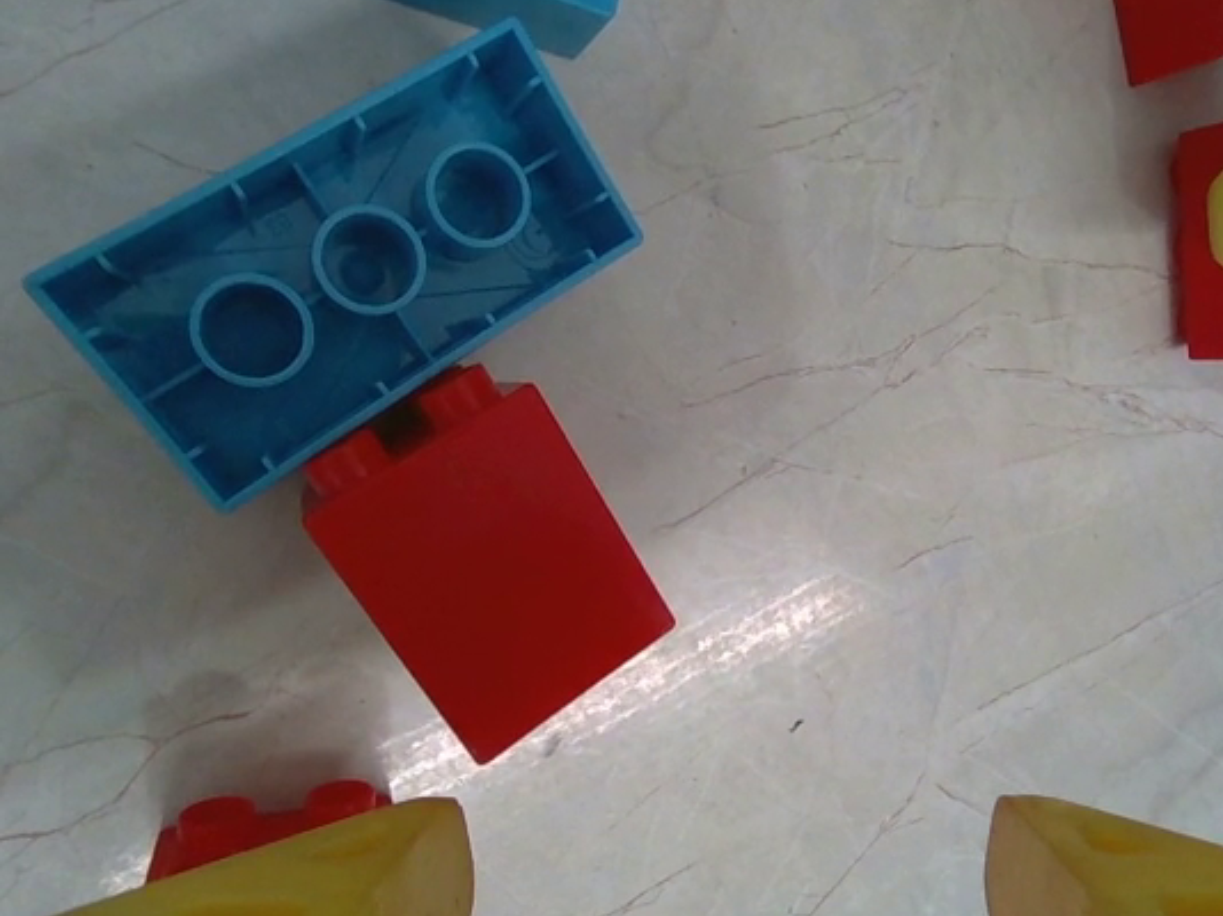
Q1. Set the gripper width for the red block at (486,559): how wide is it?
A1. 0.031 m

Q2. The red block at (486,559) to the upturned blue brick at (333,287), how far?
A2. 0.037 m

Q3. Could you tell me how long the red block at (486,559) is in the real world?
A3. 0.044 m

